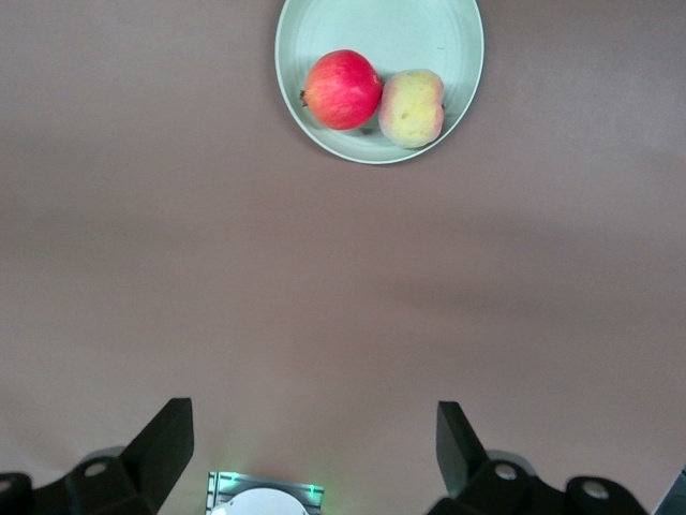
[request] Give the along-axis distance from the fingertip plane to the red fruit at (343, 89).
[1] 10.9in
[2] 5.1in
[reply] 1
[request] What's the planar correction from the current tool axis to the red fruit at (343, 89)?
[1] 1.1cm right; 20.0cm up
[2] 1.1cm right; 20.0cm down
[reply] 1
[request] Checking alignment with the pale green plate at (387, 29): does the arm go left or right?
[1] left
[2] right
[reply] 2
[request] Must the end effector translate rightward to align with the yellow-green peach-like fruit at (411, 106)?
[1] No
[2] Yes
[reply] 2
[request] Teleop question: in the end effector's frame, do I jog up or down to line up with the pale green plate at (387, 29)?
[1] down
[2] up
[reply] 2
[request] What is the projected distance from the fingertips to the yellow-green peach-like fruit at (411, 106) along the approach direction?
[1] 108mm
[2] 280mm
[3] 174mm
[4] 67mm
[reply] 2
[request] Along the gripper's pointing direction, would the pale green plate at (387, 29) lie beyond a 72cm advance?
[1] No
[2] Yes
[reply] 1
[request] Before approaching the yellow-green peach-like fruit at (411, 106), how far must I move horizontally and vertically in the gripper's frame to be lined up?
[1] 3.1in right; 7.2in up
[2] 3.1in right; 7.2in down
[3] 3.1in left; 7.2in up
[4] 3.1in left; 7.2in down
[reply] 1
